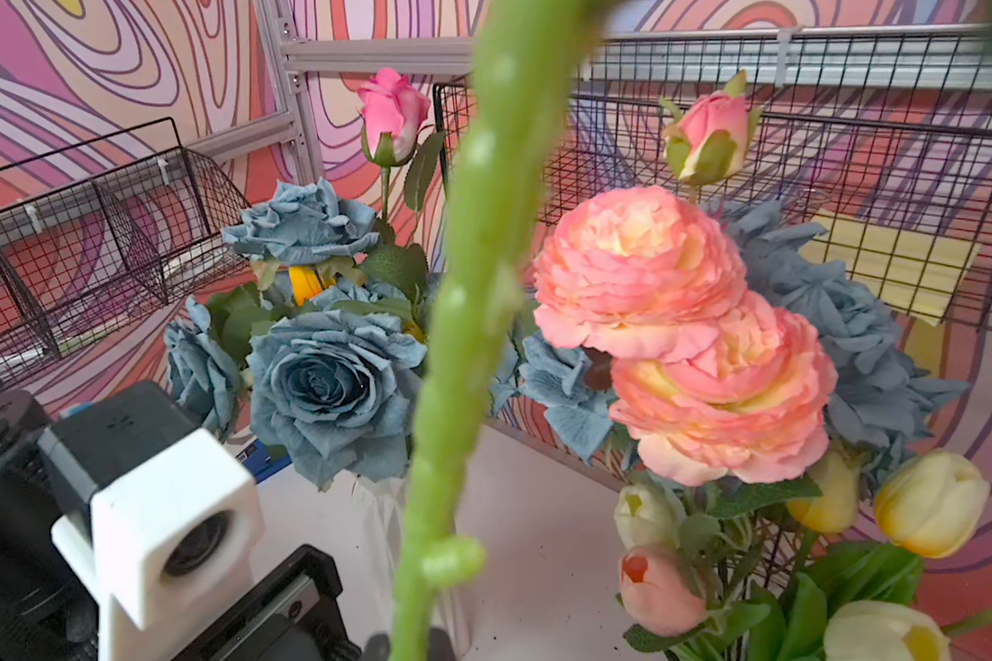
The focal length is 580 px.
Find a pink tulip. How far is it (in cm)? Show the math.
Pixel: (661, 604)
Endpoints: (626, 609), (683, 577)
Apparent span = √((683 - 626)² + (609 - 577)²) = 65 px
Real span ≈ 2.8 cm
Distance = focal length · real span / apparent span = 580 · 2.8 / 65 = 25.0 cm
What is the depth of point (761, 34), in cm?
40.2
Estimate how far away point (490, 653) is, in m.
0.550
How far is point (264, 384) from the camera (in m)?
0.298
